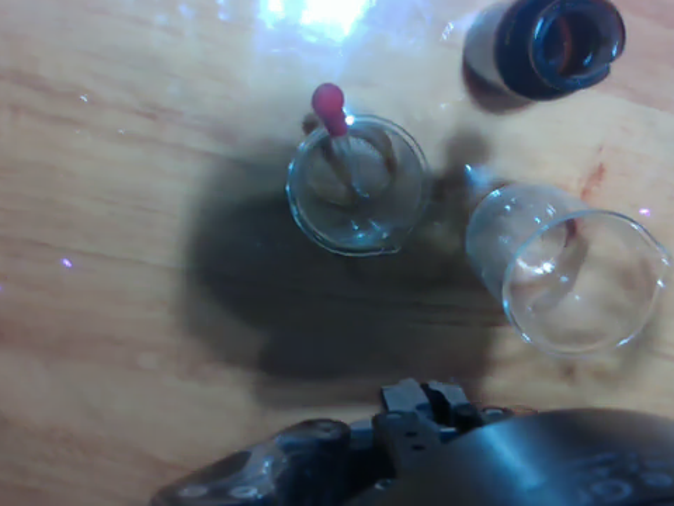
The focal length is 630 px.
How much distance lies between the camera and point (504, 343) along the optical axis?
1.444 ft

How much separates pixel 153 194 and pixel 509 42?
0.228 m

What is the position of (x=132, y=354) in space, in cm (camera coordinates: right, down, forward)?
(-13.9, 6.9, 42.6)

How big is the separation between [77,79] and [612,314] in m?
0.365

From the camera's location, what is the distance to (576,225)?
0.423 metres

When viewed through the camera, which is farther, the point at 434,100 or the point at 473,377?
the point at 473,377

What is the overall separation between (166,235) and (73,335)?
0.094 metres

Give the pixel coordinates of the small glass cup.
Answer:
(354, 183)

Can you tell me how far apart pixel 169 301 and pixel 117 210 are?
0.225 feet

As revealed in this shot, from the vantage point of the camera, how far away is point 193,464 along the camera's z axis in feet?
1.466

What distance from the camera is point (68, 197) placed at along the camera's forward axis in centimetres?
39.9

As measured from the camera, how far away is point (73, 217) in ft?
1.321

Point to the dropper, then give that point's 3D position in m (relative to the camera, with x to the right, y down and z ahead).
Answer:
(336, 134), at (0.000, -0.056, 0.302)

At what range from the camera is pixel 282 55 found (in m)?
0.387

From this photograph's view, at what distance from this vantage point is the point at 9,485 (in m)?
0.442

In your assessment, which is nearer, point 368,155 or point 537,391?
point 368,155

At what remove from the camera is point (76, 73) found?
0.382 meters

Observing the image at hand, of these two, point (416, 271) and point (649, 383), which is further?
point (649, 383)

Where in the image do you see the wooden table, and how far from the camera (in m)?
(20, 281), 0.410 m

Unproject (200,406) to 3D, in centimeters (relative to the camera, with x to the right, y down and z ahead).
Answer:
(-9.5, 10.7, 43.8)
